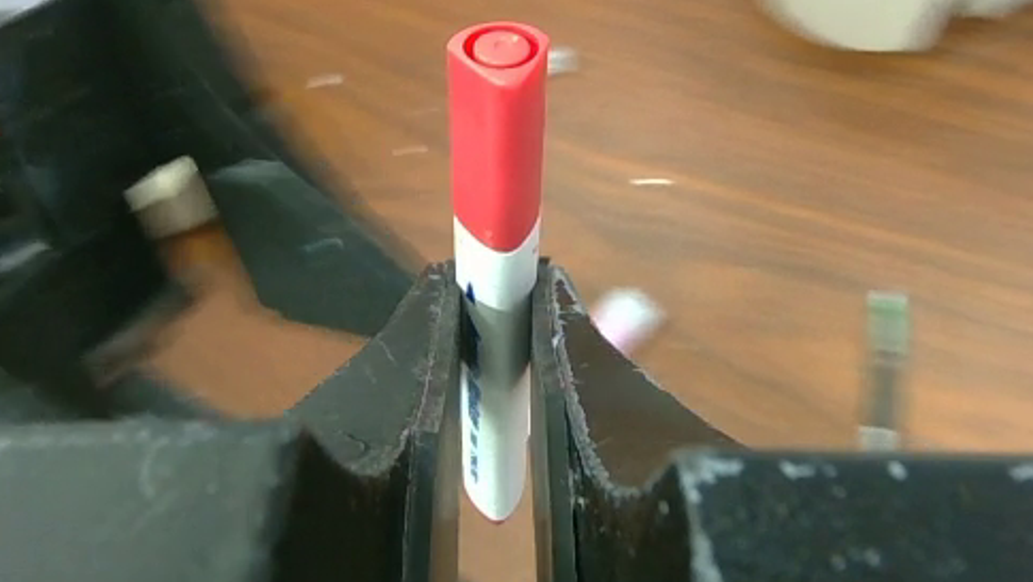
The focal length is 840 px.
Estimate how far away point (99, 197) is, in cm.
18.8
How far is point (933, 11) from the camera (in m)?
0.363
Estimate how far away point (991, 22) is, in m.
0.407
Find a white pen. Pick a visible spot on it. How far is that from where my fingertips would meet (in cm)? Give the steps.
Where the fingertips would meet: pixel (496, 285), depth ~ 14.9 cm
White pen: pixel (495, 62), depth ~ 10.5 cm
Forward = object depth - fingertip depth = 10.5 - 14.9 = -4.4 cm
Right of the fingertips ~ 0.0 cm
Down from the fingertips ~ -3.3 cm
Total distance = sqrt(forward**2 + right**2 + down**2) = sqrt((-4.4)**2 + 0.0**2 + (-3.3)**2) = 5.5 cm
